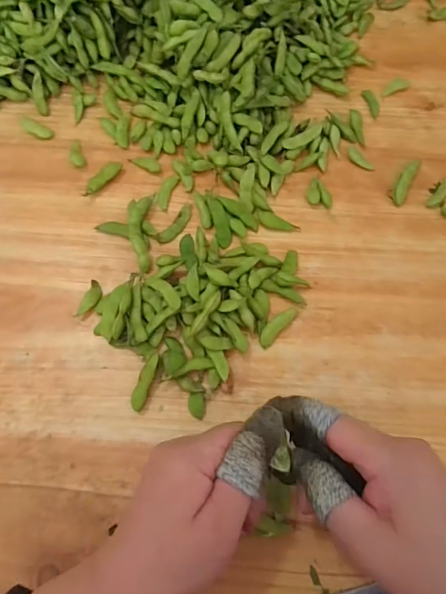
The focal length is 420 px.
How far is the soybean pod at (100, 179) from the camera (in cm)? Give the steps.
Edges: (83, 193), (121, 164)
Physical size ≈ 4.6 cm
Size in the image = sqrt((121 - 83)^2 + (193 - 164)^2) = 48 px
Depth = focal length * physical size / size in the image = 420 * 4.6 / 48 = 40.2 cm
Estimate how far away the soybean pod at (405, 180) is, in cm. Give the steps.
Edges: (415, 160), (395, 205)
Physical size ≈ 4.7 cm
Size in the image = sqrt((415 - 395)^2 + (205 - 160)^2) = 49 px
Depth = focal length * physical size / size in the image = 420 * 4.7 / 49 = 40.3 cm
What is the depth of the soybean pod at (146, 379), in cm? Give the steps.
Edges: (154, 353), (135, 411)
Physical size ≈ 4.7 cm
Size in the image = sqrt((154 - 135)^2 + (411 - 353)^2) = 61 px
Depth = focal length * physical size / size in the image = 420 * 4.7 / 61 = 32.4 cm
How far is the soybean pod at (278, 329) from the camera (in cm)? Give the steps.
Edges: (294, 308), (260, 345)
Physical size ≈ 4.2 cm
Size in the image = sqrt((294 - 260)^2 + (345 - 308)^2) = 50 px
Depth = focal length * physical size / size in the image = 420 * 4.2 / 50 = 35.3 cm
